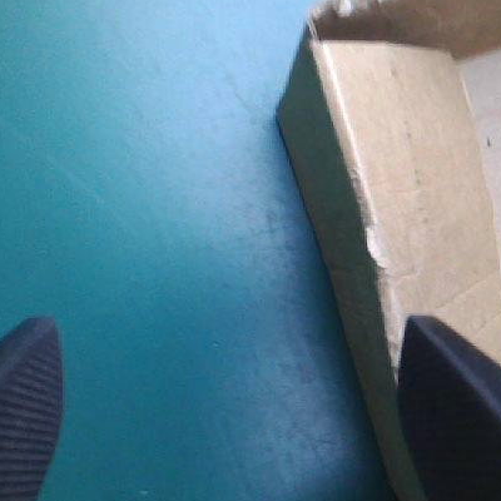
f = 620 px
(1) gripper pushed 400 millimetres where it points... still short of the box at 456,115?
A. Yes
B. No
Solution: B
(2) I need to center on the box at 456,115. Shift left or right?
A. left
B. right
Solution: B
